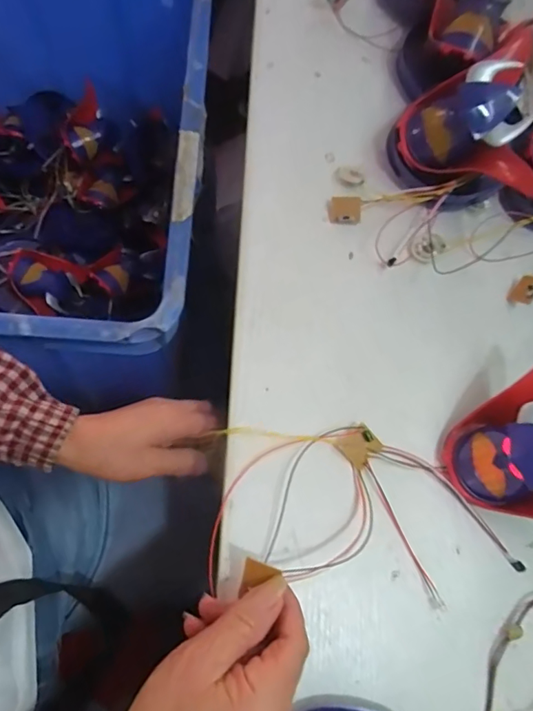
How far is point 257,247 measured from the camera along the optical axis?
1.327 feet

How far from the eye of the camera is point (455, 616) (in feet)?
1.090

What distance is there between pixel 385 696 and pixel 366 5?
0.607 meters

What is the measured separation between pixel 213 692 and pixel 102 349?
0.925 ft

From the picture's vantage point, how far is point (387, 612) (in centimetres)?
33.2

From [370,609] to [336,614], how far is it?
0.075 ft

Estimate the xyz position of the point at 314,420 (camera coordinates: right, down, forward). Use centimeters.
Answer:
(3.5, 4.8, 36.8)

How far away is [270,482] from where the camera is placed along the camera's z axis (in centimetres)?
35.0

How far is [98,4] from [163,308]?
1.534ft

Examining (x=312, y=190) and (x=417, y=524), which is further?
(x=312, y=190)

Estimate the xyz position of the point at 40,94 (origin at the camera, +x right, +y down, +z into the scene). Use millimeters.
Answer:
(-328, -379, 718)

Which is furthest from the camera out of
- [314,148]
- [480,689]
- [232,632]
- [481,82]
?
[314,148]

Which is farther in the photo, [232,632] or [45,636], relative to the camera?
[45,636]

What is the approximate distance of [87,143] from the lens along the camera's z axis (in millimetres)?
694

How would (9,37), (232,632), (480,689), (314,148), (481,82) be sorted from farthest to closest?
(9,37) → (314,148) → (481,82) → (480,689) → (232,632)

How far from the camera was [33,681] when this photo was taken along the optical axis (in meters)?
0.357

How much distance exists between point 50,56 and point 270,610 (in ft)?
2.484

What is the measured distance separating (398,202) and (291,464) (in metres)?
0.235

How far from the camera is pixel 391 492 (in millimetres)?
358

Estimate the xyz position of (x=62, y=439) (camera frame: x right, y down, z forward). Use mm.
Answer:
(-144, 59, 345)

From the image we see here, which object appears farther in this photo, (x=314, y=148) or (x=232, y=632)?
(x=314, y=148)

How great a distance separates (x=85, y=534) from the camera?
1.495 feet

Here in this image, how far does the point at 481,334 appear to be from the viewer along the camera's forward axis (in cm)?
40.7
